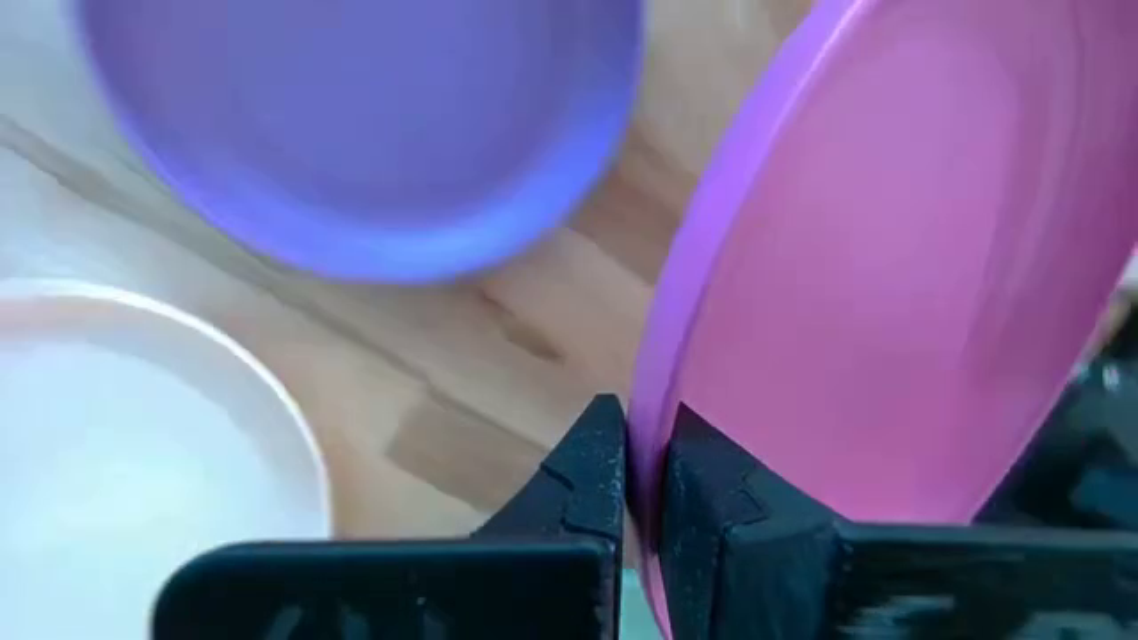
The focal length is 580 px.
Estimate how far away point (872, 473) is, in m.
0.155
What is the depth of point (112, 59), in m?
0.218
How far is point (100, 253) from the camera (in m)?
0.229
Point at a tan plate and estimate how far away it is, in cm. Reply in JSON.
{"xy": [164, 464], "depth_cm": 24.4}
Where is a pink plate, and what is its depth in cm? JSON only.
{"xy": [902, 246], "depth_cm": 13.3}
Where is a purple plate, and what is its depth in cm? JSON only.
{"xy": [384, 134], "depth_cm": 24.2}
